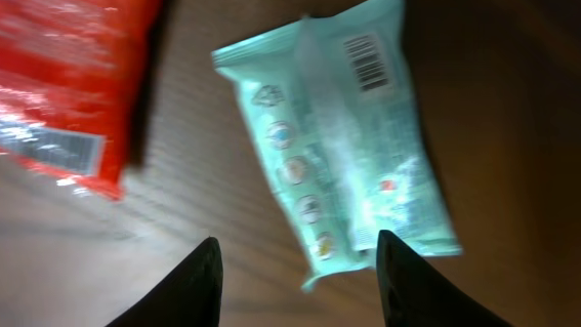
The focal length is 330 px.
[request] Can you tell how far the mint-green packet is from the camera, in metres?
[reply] 0.142
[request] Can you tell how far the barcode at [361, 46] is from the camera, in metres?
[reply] 0.141
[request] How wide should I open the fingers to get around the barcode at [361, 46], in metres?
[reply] 0.013
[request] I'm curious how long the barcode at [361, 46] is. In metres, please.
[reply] 0.023
